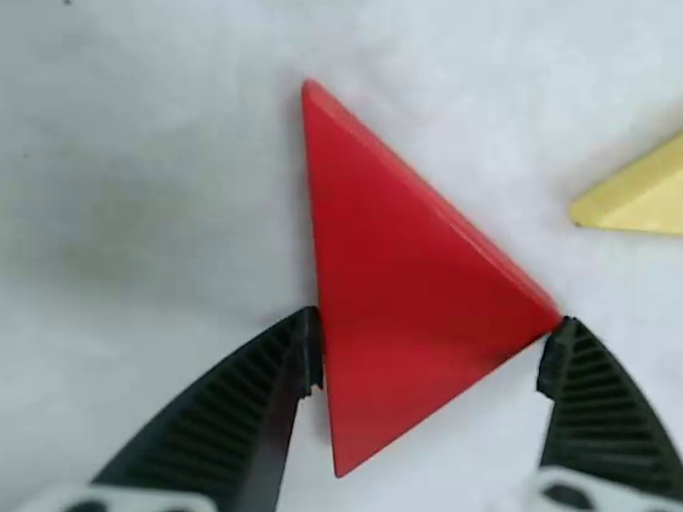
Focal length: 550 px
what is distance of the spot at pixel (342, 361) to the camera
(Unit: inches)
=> Depth: 4.7in.
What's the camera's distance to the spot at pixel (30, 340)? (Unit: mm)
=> The depth is 131mm.
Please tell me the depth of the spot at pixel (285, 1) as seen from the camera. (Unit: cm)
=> I'd estimate 8.8cm.
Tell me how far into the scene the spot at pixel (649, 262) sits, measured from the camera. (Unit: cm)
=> Depth: 10.9cm.
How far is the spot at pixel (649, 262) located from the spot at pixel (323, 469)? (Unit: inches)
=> Straight line: 3.8in.
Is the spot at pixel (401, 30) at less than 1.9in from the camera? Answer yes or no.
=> no
